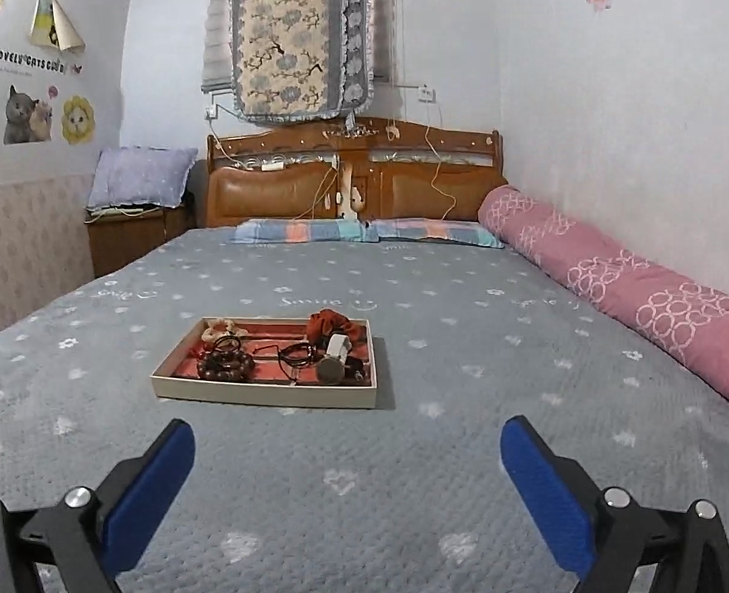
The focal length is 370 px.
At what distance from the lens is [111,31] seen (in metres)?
1.589

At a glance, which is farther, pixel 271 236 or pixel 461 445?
pixel 271 236

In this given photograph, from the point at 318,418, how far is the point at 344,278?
0.683 meters

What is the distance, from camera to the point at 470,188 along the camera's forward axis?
2.023m

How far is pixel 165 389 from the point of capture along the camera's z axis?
476 mm

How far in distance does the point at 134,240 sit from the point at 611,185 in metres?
2.326

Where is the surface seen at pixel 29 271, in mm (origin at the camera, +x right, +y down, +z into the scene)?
(-1664, -146, 1303)

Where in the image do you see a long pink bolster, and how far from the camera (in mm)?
[666, 306], 652 mm

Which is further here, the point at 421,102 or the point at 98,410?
the point at 421,102

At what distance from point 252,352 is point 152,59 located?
2458 millimetres

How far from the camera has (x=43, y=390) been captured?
42.7 centimetres

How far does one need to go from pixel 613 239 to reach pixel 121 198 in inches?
94.54

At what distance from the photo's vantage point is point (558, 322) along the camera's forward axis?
31.74 inches

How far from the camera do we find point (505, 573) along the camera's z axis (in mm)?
237

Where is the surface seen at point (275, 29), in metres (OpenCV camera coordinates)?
(-0.515, -1.625, 1.796)

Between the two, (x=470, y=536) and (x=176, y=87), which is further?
(x=176, y=87)

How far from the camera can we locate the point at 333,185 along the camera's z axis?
203.6 cm

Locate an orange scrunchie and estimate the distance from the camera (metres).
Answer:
(331, 324), 0.662 metres

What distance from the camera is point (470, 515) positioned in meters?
0.312

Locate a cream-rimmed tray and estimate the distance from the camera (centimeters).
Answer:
[258, 394], 48.1 centimeters

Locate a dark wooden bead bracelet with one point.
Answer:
[224,366]
